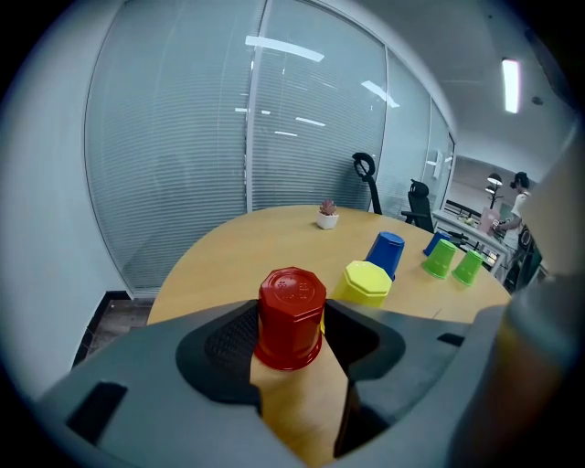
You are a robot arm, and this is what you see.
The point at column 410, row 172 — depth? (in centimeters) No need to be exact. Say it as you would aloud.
One hundred twenty-six centimetres
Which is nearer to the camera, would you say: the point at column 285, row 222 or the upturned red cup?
The upturned red cup
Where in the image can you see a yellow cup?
column 367, row 281
